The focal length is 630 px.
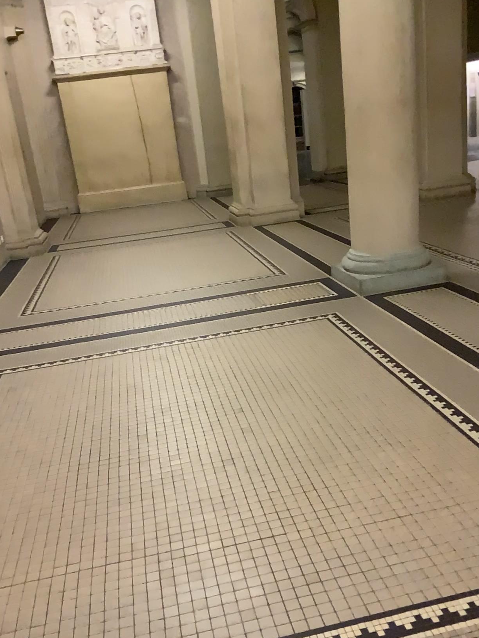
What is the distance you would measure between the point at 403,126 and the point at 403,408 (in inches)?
102

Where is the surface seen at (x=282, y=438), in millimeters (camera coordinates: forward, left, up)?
(2813, -195, -541)

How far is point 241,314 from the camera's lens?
4.74 metres

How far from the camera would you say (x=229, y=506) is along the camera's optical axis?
2360 millimetres

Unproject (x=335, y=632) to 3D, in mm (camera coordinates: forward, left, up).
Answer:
(1703, -265, -866)

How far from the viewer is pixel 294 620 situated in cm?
176

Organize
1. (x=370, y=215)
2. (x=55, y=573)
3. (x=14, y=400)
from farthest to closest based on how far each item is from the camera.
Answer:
(x=370, y=215), (x=14, y=400), (x=55, y=573)

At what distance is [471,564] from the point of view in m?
1.89

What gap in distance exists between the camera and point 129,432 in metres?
3.05

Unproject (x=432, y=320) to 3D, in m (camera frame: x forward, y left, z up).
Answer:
(4.10, -1.27, -0.01)

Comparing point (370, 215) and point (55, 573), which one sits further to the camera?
point (370, 215)

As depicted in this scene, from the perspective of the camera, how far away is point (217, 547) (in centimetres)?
213

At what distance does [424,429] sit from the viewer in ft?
9.00

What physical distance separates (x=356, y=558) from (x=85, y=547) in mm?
945

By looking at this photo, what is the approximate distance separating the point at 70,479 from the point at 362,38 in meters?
3.63

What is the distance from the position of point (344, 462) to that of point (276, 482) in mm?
304

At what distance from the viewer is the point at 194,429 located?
3.00m

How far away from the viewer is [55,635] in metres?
1.81

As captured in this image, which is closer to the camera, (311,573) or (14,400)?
(311,573)

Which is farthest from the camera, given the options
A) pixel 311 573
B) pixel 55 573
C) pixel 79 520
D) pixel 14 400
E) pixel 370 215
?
pixel 370 215

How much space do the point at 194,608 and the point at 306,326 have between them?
8.71ft

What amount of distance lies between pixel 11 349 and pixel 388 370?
2697 mm
